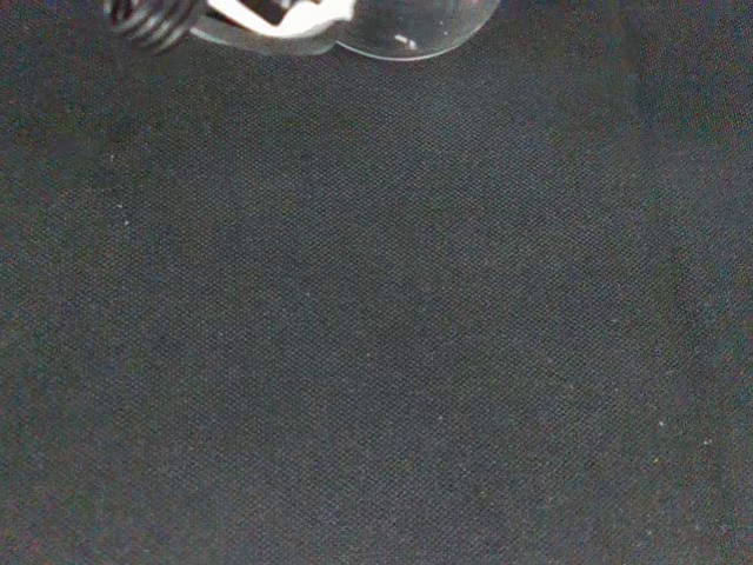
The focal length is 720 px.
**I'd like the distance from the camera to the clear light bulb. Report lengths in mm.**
about 153 mm

